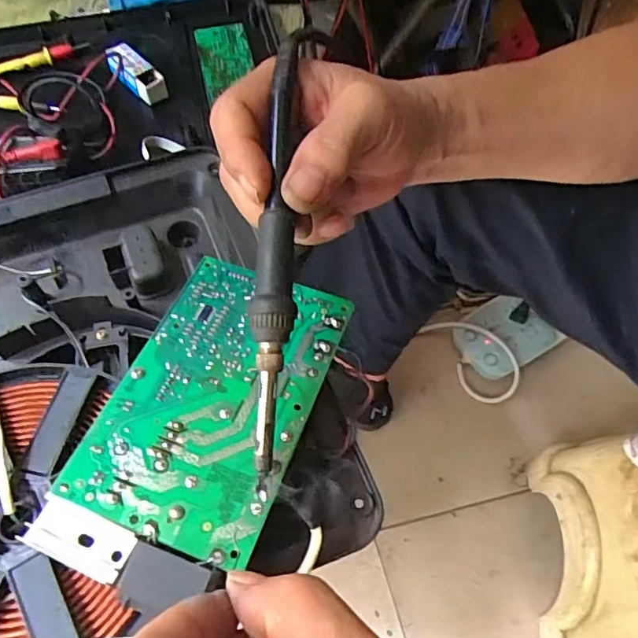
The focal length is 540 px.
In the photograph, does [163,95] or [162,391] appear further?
[163,95]

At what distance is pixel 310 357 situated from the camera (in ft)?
0.884

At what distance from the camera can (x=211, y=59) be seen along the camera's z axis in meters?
0.505

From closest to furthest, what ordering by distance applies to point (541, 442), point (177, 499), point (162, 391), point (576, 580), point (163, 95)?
point (177, 499) → point (162, 391) → point (163, 95) → point (576, 580) → point (541, 442)

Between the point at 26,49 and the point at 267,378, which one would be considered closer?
the point at 267,378

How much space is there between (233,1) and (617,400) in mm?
753

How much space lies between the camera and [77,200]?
34.6 cm

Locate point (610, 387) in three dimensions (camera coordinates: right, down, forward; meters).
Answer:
(0.446, 0.105, 0.846)

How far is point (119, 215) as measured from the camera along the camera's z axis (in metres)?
0.363

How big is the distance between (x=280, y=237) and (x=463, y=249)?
218mm

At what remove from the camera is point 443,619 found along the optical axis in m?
0.683

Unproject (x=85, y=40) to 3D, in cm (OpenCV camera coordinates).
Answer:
(-22.5, -26.8, 51.9)

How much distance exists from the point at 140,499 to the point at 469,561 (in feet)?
2.046

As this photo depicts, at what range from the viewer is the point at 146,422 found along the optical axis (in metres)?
0.245

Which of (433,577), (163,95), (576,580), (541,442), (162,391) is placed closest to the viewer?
(162,391)

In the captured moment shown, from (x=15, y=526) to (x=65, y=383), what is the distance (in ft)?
0.239

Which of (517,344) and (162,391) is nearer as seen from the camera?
(162,391)

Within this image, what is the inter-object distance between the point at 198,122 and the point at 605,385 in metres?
0.710

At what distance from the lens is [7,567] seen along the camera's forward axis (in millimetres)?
230

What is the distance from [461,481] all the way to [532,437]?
13.2cm

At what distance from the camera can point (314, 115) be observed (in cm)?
26.2

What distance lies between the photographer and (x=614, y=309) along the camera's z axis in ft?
1.407

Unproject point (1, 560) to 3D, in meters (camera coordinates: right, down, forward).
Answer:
(-0.140, 0.107, 0.232)
